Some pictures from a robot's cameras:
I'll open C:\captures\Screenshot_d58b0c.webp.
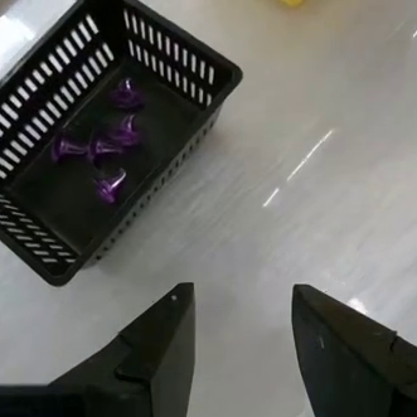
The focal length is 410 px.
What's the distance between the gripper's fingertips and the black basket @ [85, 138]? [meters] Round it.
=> 0.21
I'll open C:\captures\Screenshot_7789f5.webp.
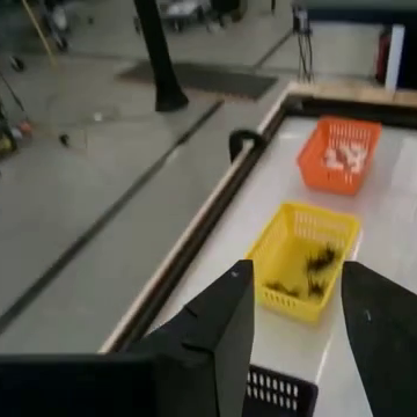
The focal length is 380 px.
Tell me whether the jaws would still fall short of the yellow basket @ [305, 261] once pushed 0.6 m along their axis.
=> no
